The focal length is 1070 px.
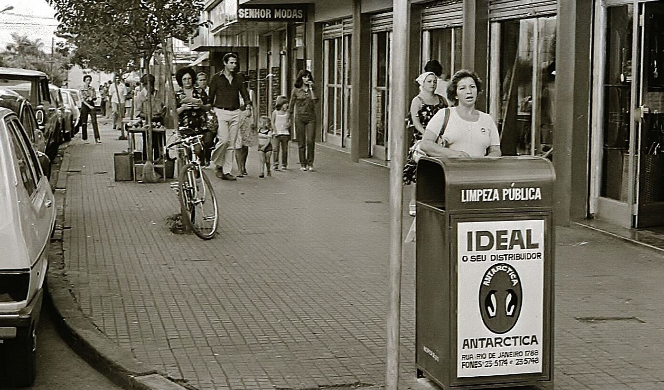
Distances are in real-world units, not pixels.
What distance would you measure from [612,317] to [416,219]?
7.97 feet

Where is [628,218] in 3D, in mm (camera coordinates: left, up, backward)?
(-3306, -257, -11872)

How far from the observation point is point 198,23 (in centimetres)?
2289

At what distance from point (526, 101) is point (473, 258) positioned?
941 centimetres

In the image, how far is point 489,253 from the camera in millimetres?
5558

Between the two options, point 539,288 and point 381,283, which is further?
point 381,283

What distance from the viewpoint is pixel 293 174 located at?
758 inches

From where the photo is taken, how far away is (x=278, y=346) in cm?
691

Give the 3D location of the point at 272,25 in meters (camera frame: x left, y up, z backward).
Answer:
(1.78, 5.03, -31.76)

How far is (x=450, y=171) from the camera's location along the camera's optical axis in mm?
5463

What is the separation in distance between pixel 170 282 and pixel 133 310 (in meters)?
1.10

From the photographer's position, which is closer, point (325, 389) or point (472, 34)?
point (325, 389)

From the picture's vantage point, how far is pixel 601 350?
6770 mm

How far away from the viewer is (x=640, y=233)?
11606 mm

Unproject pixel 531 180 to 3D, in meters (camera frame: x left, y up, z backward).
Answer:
(-1.04, 0.08, -5.54)

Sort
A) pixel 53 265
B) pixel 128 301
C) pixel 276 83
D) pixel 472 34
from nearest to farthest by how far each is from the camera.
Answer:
pixel 128 301 → pixel 53 265 → pixel 472 34 → pixel 276 83

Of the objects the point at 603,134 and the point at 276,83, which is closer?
the point at 603,134

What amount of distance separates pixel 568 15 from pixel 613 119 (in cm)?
131

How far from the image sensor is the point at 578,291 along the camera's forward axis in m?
8.67

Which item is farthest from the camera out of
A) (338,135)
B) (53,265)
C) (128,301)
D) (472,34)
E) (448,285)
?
(338,135)

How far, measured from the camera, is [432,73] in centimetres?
1322

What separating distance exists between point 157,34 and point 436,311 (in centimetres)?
1636

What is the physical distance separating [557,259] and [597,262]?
1.24ft
